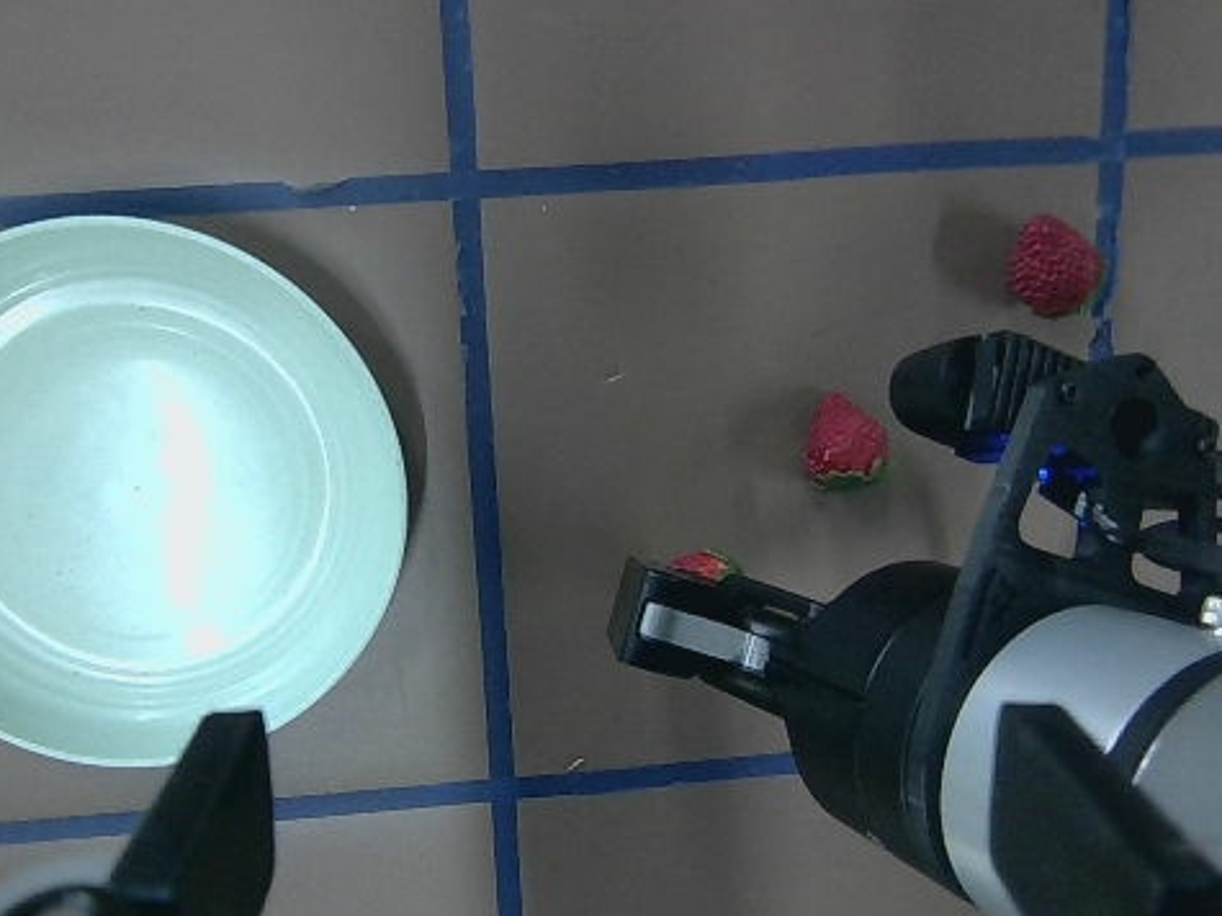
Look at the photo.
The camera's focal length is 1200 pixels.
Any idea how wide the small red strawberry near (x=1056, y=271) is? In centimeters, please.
Around 3.3 centimeters across.

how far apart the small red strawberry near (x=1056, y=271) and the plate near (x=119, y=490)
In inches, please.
roughly 13.6 inches

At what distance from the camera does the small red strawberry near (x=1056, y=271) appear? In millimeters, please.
Roughly 426 millimeters.

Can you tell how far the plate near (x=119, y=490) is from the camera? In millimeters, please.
I'd estimate 441 millimeters.

